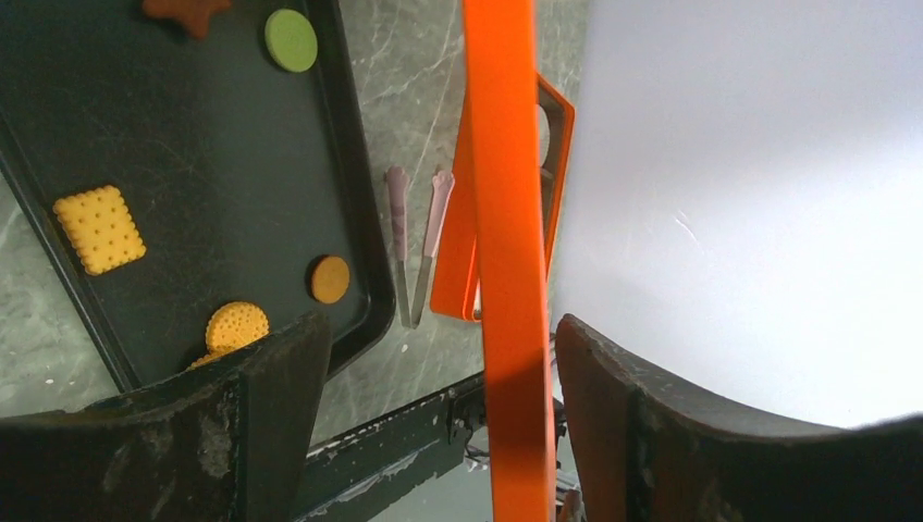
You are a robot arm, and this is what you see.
### In the unaltered camera image, is the small orange round at column 331, row 272 to the right or left of the gripper?
left

### If the black tray at column 164, row 114 gets towed away from the middle of the image, which side goes last, right or left?
right

